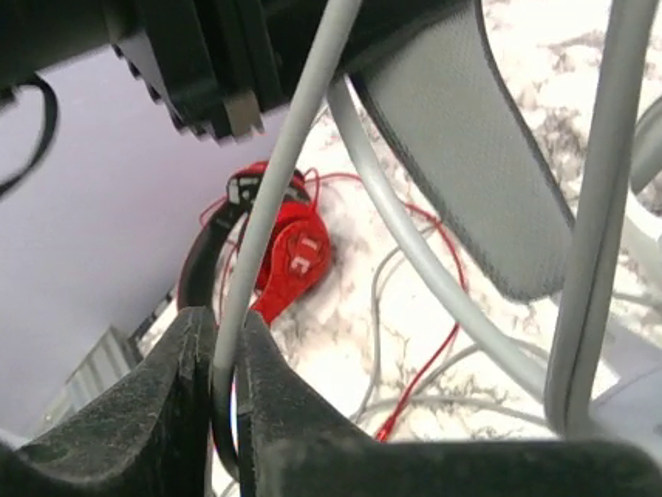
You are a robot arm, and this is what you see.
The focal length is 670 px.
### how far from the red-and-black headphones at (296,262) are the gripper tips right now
That's about 18 in.

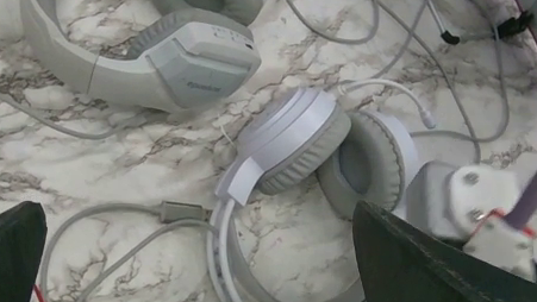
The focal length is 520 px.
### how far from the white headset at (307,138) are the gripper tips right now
That's about 11 in.

